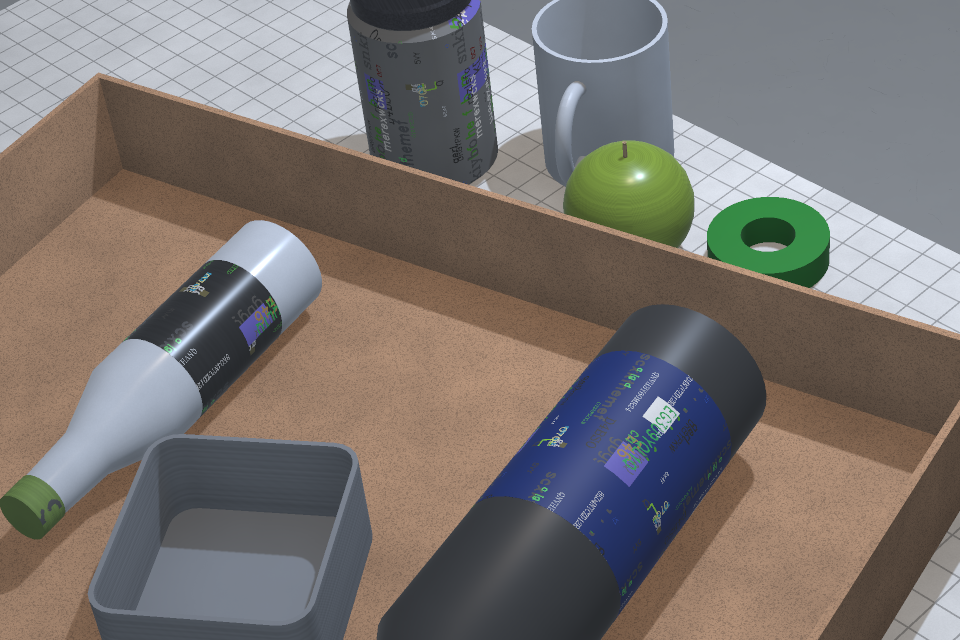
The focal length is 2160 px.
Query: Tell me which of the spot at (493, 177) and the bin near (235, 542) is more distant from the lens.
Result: The spot at (493, 177) lies farther out.
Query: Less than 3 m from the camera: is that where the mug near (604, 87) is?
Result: yep
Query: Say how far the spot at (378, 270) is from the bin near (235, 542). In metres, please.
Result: roughly 0.23 m
